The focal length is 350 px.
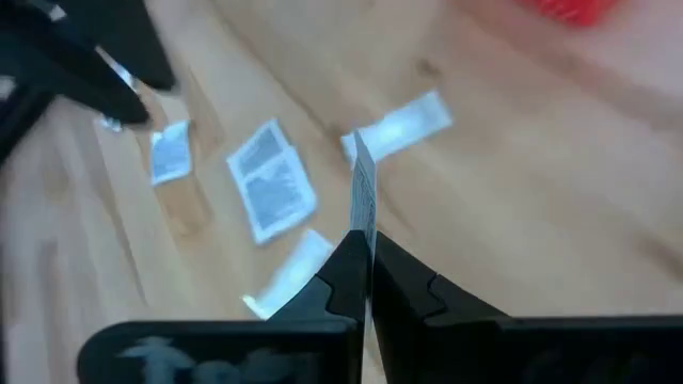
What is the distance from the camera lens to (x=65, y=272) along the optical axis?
0.32 metres

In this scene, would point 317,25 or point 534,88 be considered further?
point 317,25

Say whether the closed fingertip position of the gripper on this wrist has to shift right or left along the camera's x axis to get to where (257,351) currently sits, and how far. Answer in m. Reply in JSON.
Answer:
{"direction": "left", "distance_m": 0.019}

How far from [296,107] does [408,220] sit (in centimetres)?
11.5

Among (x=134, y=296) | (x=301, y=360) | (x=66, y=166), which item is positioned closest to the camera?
(x=301, y=360)

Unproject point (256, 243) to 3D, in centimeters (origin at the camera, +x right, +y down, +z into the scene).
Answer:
(-5.4, 3.4, 22.8)

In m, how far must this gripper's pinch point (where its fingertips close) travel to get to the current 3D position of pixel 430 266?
0.08

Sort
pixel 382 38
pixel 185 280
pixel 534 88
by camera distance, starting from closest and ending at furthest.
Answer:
1. pixel 534 88
2. pixel 382 38
3. pixel 185 280

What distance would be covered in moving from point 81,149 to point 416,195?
0.37m

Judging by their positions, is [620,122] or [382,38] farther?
[382,38]

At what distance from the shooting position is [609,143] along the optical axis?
0.15 metres

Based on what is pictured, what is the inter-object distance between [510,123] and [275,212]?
146mm

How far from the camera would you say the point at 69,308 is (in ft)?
1.00

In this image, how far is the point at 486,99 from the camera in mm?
183

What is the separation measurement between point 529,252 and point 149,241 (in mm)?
268

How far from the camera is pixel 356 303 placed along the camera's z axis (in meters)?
0.06

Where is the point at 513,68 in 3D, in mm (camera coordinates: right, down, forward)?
(91, -64, 180)

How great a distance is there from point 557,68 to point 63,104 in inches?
20.46

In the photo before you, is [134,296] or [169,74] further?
[134,296]

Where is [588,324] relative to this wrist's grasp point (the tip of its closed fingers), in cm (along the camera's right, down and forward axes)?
(1.6, -0.4, -7.2)

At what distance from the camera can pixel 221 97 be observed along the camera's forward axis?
0.936 ft

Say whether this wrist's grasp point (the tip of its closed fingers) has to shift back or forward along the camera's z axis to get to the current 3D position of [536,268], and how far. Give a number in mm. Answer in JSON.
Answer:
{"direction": "forward", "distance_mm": 44}

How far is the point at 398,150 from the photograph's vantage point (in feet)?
0.65

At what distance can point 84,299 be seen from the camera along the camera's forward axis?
299 millimetres

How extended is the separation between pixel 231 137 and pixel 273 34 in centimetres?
8.9

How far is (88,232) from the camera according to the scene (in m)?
0.33

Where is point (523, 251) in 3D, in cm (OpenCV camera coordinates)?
(8.3, 2.7, 15.7)
